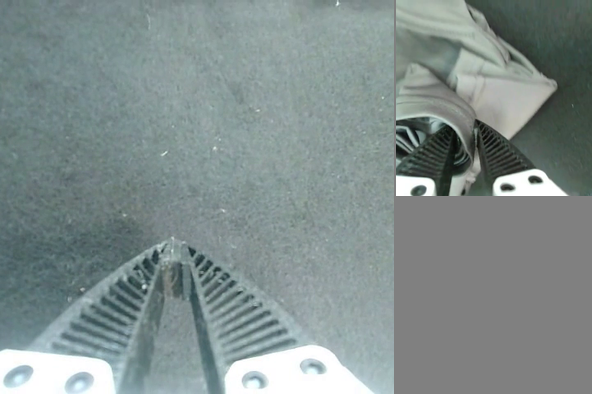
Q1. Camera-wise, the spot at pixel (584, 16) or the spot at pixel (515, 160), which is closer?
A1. spot at pixel (515, 160)

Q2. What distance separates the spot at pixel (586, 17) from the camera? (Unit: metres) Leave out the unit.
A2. 0.159

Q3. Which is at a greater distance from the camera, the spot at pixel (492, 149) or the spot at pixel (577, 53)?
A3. spot at pixel (577, 53)

